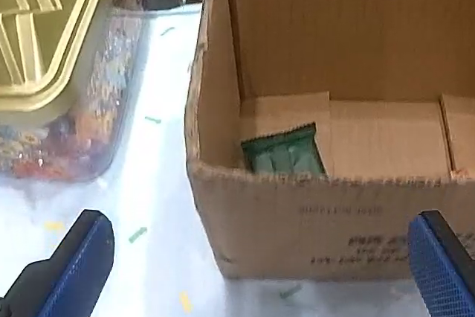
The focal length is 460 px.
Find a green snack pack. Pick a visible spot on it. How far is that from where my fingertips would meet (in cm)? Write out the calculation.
Where the fingertips would meet: pixel (259, 215), depth ≈ 13.1 cm
Green snack pack: pixel (288, 152), depth ≈ 30.6 cm
Forward = object depth − fingertip depth = 30.6 − 13.1 = 17.5 cm
Right of the fingertips ≈ 1.9 cm
Down from the fingertips ≈ 0.3 cm
Straight-line distance = √(forward² + right² + down²) = √(17.5² + 1.9² + 0.3²) = 17.6 cm
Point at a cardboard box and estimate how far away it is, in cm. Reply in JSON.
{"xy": [424, 62], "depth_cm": 31.3}
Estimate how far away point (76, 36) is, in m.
0.28
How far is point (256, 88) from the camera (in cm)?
34.5
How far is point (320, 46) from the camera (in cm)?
30.7
